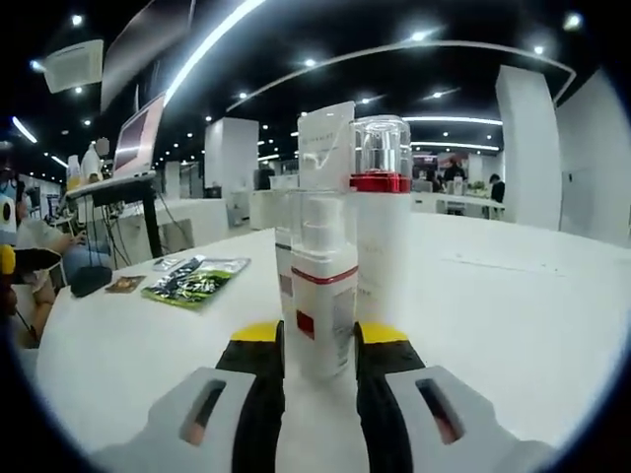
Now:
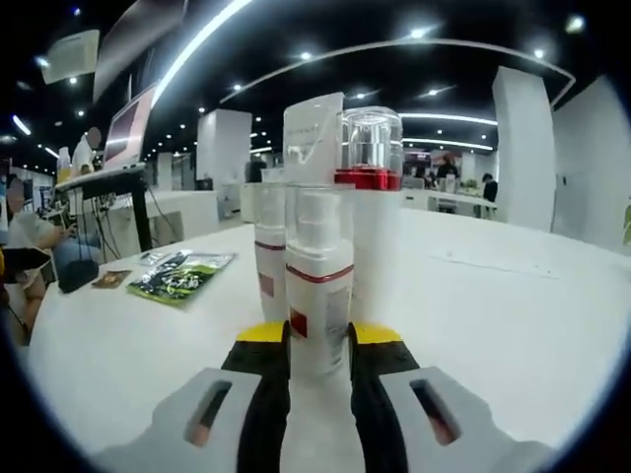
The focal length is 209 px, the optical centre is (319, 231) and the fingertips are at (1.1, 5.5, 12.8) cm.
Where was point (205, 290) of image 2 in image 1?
[221, 294]
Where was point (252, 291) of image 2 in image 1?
[271, 294]
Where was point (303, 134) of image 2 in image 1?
[318, 142]
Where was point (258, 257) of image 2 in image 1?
[279, 260]
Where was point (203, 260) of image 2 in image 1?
[217, 265]
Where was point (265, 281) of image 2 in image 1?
[287, 283]
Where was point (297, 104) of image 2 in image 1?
[310, 113]
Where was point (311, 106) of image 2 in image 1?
[324, 115]
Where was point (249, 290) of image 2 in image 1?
[266, 293]
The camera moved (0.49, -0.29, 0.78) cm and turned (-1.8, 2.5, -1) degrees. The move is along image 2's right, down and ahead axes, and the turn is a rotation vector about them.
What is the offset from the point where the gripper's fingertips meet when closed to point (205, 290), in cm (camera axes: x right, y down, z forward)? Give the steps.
Same point in image 1: (221, 294)
Lens distortion: too large to triangulate
Depth ≈ 21.7 cm
Right of the camera ≈ -13.7 cm
Down from the camera ≈ 7.1 cm
Offset = (right, down, depth) - fingertips = (-13.7, 7.1, 21.7) - (1.1, 5.5, 12.8) = (-14.8, 1.6, 8.9) cm
Between the fingers? no
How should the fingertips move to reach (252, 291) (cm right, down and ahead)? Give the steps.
Same point in image 1: (271, 294)
Lens distortion: small
Corrected for the turn = (271, 294) rotated by (1.8, -2.5, 1) degrees = (261, 287)
Shift in x = 261 - 252 = 9 px, too small to triangulate
Depth ≈ 22.8 cm
Right of the camera ≈ -7.8 cm
Down from the camera ≈ 7.0 cm
Offset = (right, down, depth) - fingertips = (-7.8, 7.0, 22.8) - (1.1, 5.5, 12.8) = (-8.9, 1.5, 10.0) cm
Between the fingers? no
